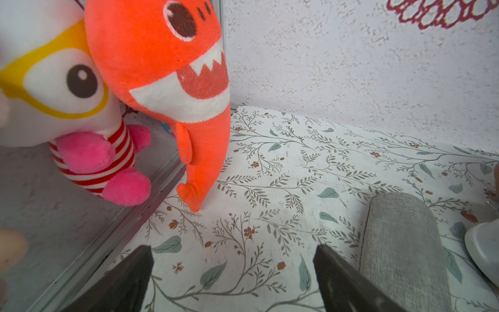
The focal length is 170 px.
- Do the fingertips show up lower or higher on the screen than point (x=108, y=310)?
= higher
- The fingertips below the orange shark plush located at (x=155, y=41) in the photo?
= yes
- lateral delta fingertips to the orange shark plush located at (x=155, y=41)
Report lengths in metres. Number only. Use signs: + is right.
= -0.052
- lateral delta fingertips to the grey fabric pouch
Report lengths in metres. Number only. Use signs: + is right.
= +0.149
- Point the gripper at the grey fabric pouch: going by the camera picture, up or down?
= down
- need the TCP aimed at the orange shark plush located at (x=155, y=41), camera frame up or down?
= up
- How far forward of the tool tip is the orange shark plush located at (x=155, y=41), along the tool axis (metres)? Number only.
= 0.067
